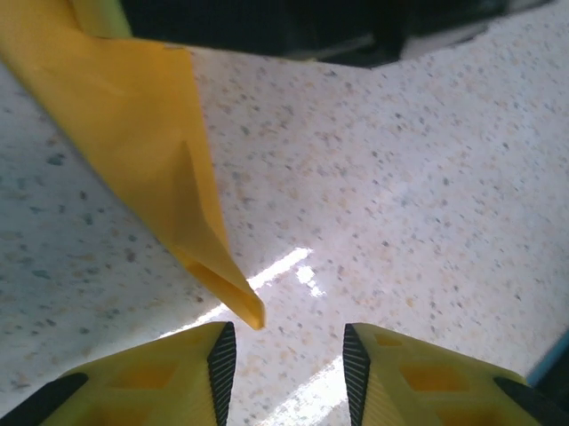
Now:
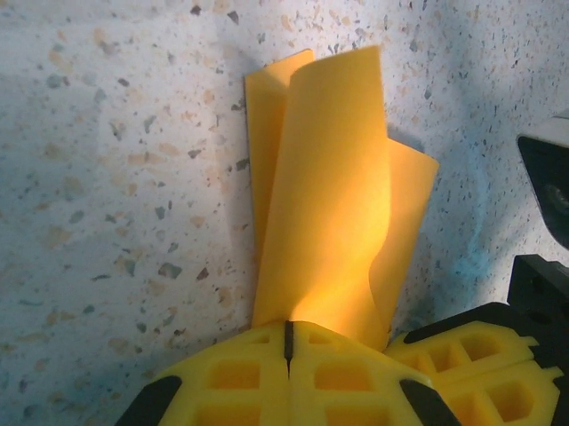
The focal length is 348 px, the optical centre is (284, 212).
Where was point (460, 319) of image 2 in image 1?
moved
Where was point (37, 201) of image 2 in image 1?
out of view
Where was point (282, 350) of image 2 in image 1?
on the gripper
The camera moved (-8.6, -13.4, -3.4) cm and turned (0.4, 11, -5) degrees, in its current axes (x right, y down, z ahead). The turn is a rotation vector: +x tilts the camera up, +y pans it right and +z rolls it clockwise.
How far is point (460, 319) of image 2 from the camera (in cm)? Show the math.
In image 1: it moved, so can't triangulate
Depth ≈ 12.2 cm
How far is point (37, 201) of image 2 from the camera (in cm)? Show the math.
In image 1: out of view, so can't triangulate
Depth ≈ 5.7 cm
